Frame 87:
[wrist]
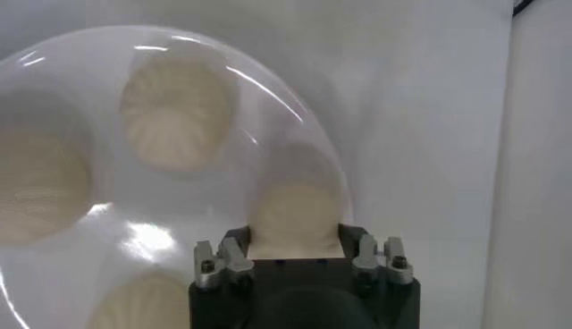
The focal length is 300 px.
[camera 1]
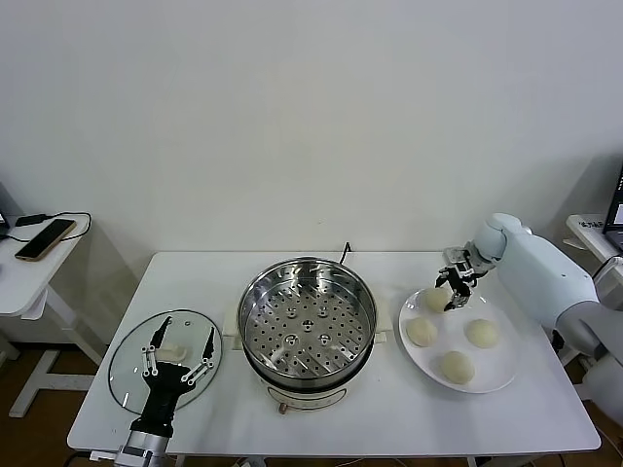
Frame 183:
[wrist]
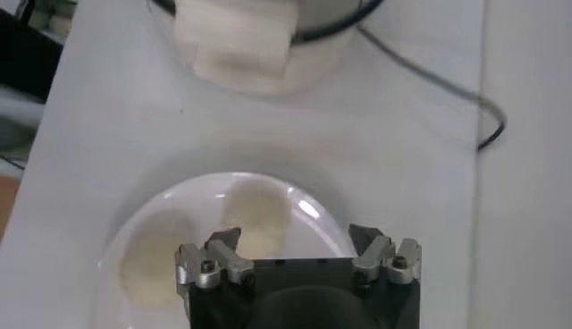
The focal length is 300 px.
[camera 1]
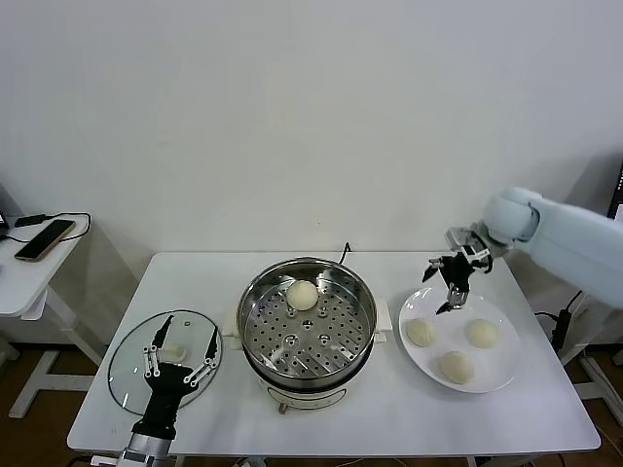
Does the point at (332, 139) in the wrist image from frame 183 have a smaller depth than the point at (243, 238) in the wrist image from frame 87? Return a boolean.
False
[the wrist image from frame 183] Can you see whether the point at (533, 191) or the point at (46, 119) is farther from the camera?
The point at (533, 191)
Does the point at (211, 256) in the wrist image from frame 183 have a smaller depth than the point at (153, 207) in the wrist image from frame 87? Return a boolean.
True
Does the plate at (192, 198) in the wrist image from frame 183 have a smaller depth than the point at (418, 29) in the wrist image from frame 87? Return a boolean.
False
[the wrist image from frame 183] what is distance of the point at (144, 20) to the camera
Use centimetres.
About 39.8cm
